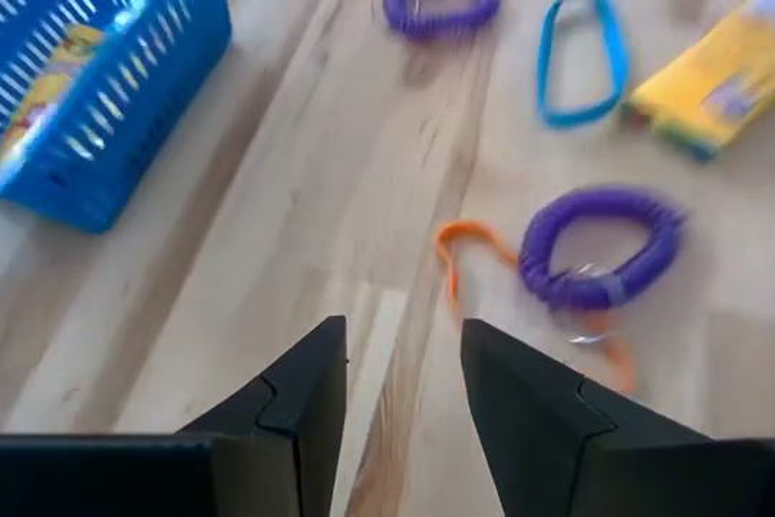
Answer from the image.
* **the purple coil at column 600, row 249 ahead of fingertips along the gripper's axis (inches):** 2.3
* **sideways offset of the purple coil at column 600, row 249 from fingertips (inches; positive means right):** +2.9
